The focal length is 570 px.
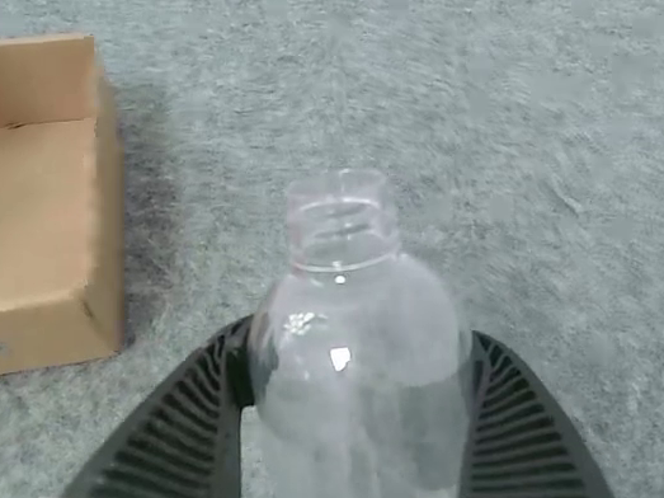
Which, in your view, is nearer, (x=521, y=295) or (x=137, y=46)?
(x=521, y=295)

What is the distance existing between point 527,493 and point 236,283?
0.201m

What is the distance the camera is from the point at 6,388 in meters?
0.244

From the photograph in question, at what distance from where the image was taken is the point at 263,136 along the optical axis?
319 millimetres

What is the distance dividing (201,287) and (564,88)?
0.250 m

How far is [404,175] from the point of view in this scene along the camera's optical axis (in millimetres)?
306

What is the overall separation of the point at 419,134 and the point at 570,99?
10.0cm

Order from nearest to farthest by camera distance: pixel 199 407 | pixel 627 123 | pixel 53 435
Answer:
pixel 199 407 → pixel 53 435 → pixel 627 123

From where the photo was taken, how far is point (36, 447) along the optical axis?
232 mm

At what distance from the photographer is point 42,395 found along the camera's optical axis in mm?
243

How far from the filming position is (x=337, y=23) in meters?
0.389

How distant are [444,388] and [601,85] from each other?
0.307m

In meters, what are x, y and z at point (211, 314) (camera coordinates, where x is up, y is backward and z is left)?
(-0.029, -0.260, 0.054)

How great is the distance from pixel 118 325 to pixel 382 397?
17.3cm

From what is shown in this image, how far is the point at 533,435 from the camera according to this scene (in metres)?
0.093

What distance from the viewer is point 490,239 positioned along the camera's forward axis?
0.927ft

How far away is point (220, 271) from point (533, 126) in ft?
0.645

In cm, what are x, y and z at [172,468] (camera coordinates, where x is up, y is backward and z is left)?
(-3.4, -9.1, 2.5)

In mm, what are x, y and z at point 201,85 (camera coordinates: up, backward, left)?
(98, -348, 78)

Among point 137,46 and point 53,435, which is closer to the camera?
point 53,435

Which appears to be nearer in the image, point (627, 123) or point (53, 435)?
point (53, 435)

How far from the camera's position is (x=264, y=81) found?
346 mm

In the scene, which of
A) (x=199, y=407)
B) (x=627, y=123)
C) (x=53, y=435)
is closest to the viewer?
(x=199, y=407)
